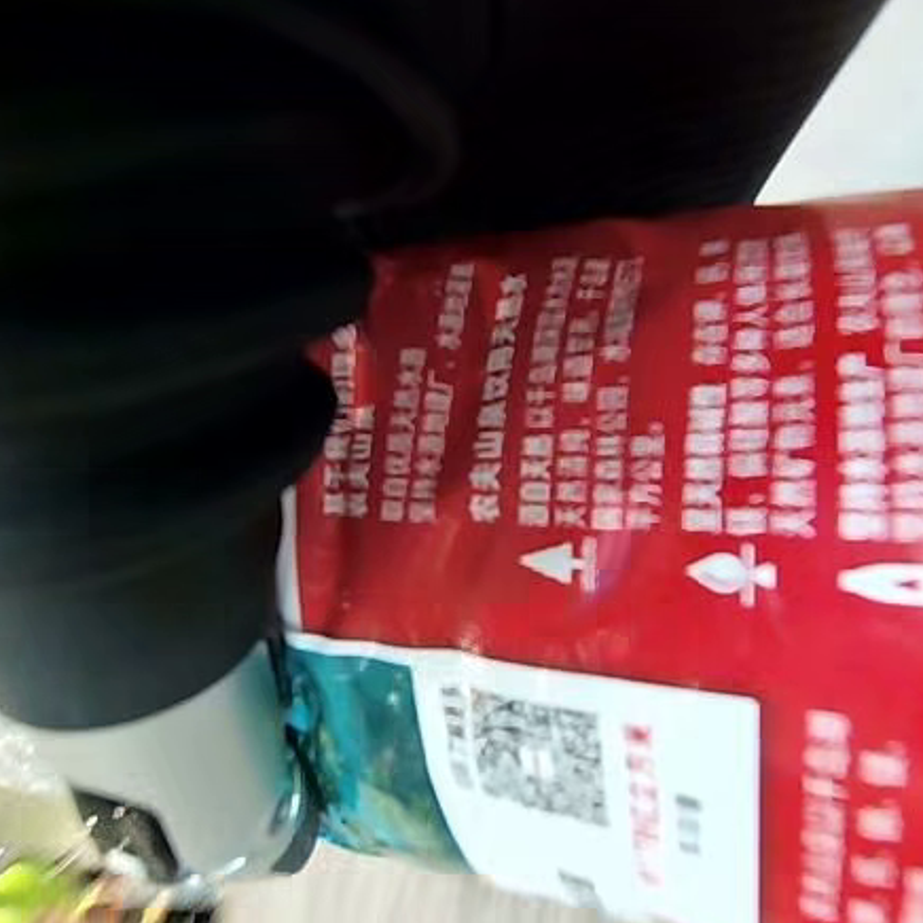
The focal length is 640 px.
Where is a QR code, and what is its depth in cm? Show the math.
Location: (540, 752)
Edges: (477, 745), (601, 770)
Apparent span = √((601 − 477)² + (770 − 745)²) = 126 px
Physical span ≈ 1.3 cm
Depth = focal length × physical span / apparent span = 640 × 1.3 / 126 = 6.6 cm
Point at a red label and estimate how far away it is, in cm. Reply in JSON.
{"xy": [761, 454], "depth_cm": 5.7}
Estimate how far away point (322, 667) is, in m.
0.072
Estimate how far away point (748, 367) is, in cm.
5.9
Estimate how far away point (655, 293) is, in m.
0.064
